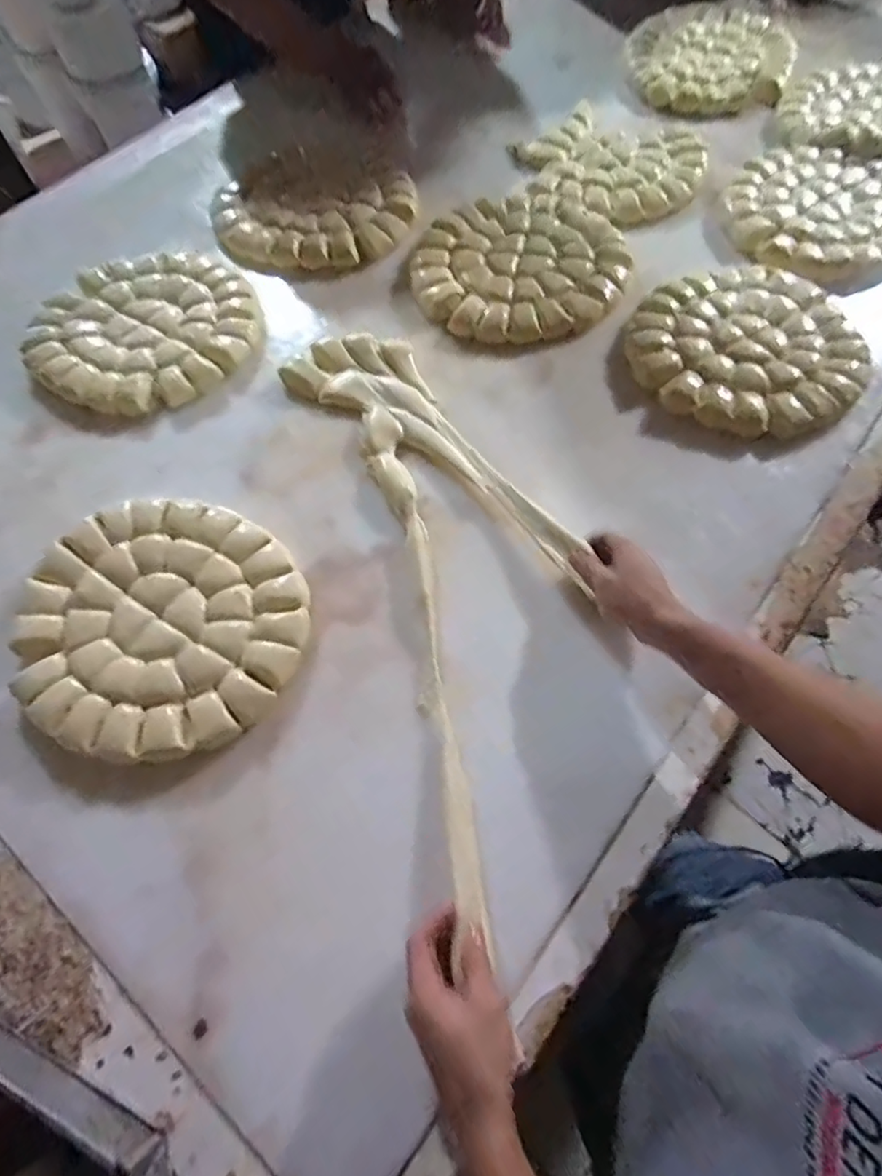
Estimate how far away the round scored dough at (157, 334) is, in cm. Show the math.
Endpoints: (24, 366), (259, 305)
Real size ≈ 31.4 cm
Size in the image = √((259 - 24)² + (366 - 305)²) = 243 px
Focal length ≈ 570 px
Depth = focal length × real size / size in the image = 570 × 31.4 / 243 = 73.7 cm
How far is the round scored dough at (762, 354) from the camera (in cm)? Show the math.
Endpoints: (623, 355), (872, 355)
Real size ≈ 30.7 cm
Size in the image = 872 - 623 = 249 px
Depth = focal length × real size / size in the image = 570 × 30.7 / 249 = 70.3 cm
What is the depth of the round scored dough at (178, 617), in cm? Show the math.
Endpoints: (11, 632), (309, 632)
Real size ≈ 29.5 cm
Size in the image = 309 - 11 = 298 px
Depth = focal length × real size / size in the image = 570 × 29.5 / 298 = 56.4 cm
